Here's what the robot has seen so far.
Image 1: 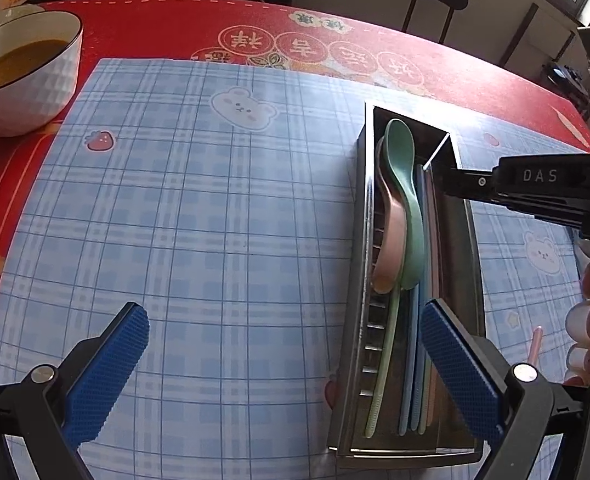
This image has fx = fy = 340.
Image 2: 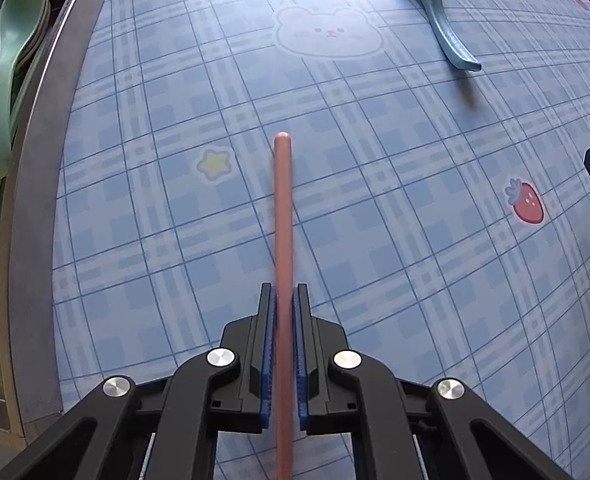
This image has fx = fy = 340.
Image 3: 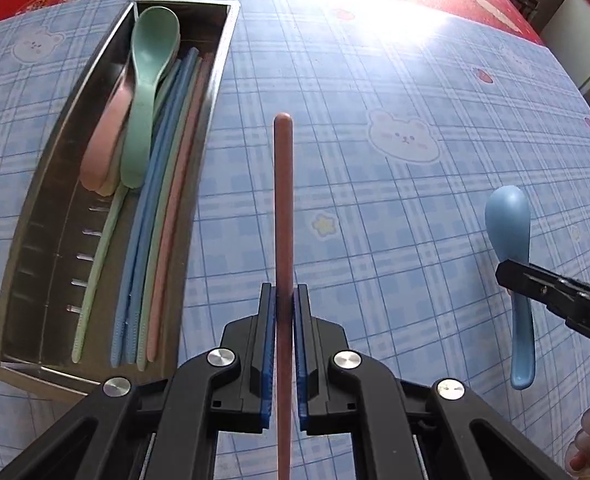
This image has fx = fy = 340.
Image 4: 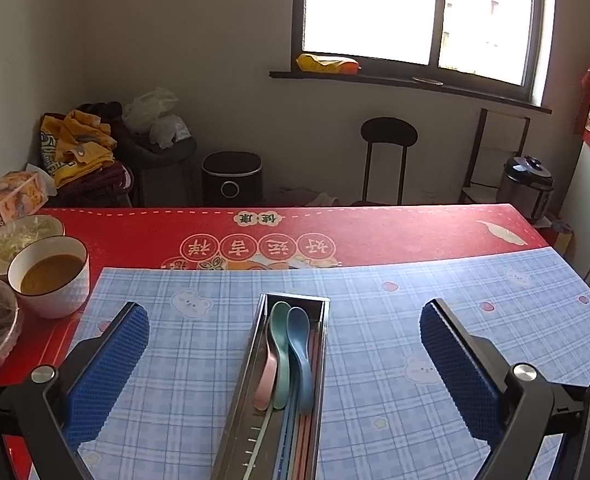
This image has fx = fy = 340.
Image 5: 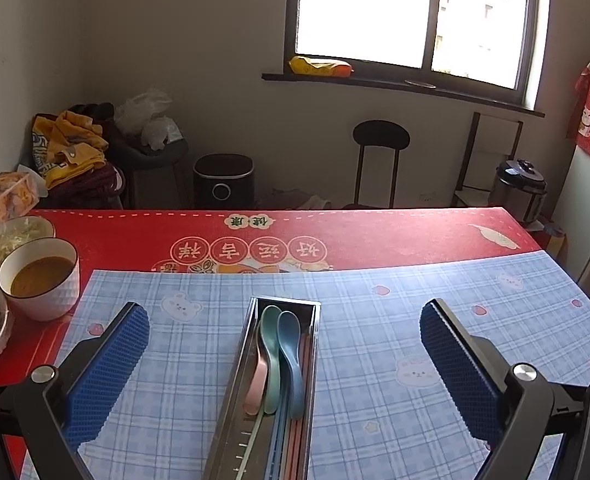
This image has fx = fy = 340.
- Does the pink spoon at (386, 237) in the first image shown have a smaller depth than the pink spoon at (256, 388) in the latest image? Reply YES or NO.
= YES
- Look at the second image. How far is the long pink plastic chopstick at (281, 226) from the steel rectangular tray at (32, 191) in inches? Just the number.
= 4.3
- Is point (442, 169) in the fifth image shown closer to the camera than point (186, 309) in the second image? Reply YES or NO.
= NO
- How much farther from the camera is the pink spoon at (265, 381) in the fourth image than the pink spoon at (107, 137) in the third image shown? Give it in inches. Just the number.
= 8.0
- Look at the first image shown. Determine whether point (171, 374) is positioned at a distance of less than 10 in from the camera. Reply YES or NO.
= YES
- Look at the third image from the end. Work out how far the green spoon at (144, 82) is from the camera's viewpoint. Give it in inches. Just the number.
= 7.4
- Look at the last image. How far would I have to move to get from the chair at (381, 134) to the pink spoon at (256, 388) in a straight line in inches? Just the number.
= 47.7
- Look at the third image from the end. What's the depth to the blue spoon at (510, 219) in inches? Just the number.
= 7.7
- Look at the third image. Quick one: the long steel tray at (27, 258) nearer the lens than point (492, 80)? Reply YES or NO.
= YES
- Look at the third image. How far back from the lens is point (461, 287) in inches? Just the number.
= 8.5
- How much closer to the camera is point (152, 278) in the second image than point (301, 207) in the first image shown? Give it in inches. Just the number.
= 5.1
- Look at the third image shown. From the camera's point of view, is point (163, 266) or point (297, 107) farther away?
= point (297, 107)
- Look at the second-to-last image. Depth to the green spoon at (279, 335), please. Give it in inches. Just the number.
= 16.8
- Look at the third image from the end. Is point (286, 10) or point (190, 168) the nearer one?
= point (190, 168)
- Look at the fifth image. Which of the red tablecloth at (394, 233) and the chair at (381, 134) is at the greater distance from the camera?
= chair
